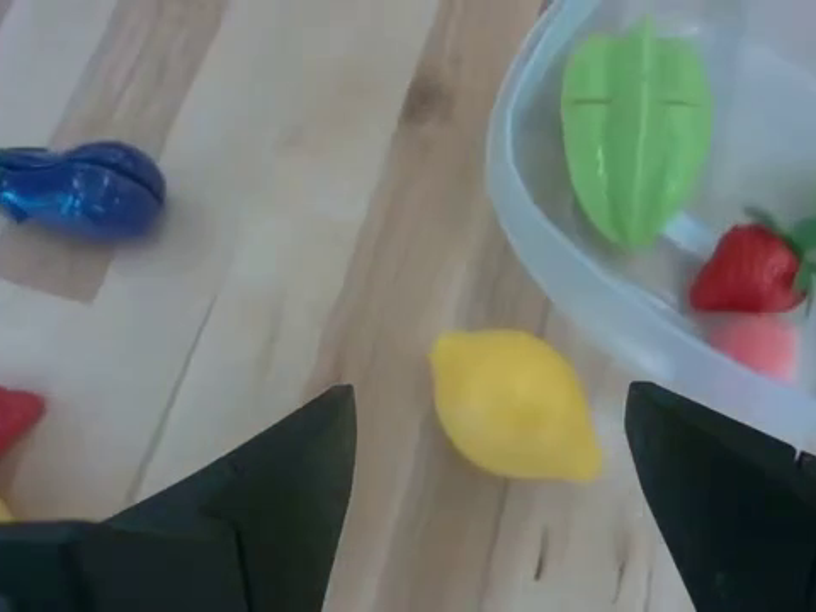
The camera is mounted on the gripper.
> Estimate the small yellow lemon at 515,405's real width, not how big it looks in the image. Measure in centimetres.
4.7cm
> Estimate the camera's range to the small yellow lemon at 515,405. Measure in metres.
0.162m
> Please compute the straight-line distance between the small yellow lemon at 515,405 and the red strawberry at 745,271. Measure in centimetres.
8.8cm
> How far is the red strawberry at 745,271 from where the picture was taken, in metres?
0.178m
